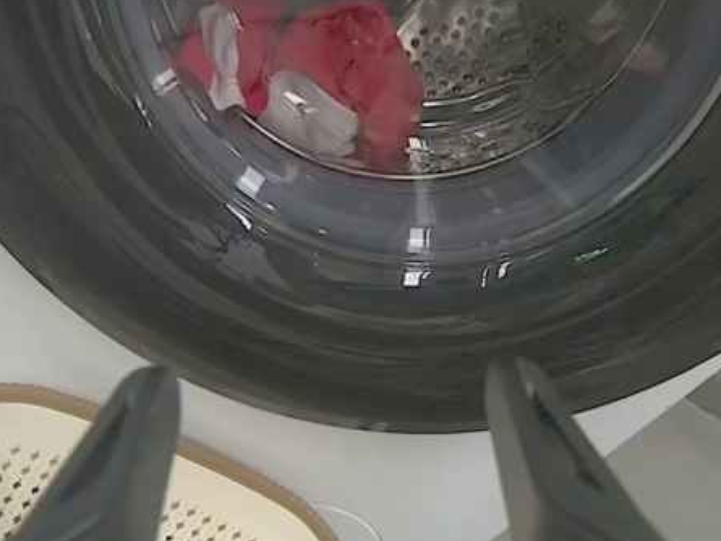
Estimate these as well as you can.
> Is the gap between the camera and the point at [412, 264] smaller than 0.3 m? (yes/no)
no
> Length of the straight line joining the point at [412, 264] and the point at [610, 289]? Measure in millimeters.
About 111 mm.
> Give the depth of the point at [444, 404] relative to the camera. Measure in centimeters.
About 45.7 cm from the camera.
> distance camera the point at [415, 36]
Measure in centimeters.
Depth: 48.4 cm.
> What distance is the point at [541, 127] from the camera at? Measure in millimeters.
Close to 468 mm.
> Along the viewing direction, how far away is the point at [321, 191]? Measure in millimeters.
481 mm.
